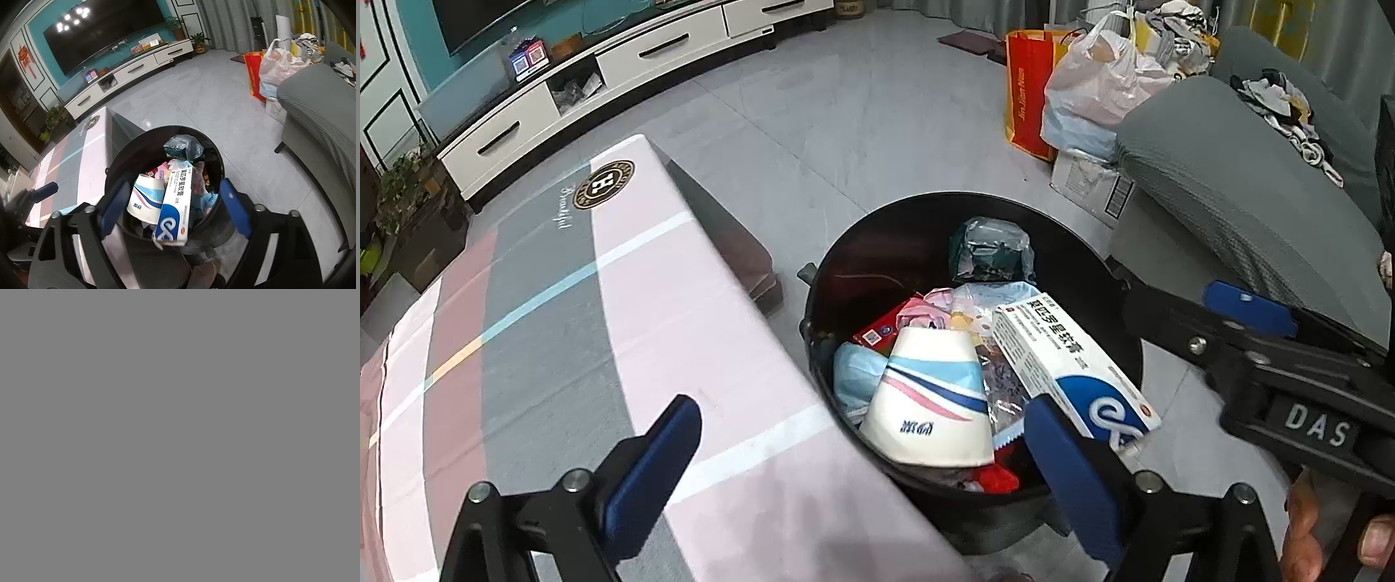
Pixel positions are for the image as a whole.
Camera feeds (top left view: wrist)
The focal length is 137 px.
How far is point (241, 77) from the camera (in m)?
1.11
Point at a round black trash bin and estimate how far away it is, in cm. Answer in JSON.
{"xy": [220, 160], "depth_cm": 19.7}
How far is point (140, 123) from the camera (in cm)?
108.7
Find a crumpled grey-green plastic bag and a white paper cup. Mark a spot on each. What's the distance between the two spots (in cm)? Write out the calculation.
Crumpled grey-green plastic bag: at (183, 148), depth ≈ 24.0 cm
White paper cup: at (147, 198), depth ≈ 23.0 cm
Difference across the image ≈ 11.2 cm
Depth difference = 24.0 - 23.0 = 1.0 cm
Straight-line distance = √(difference across the image² + depth difference²) = √(11.2² + 1.0²) = 11.2 cm
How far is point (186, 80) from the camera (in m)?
1.34
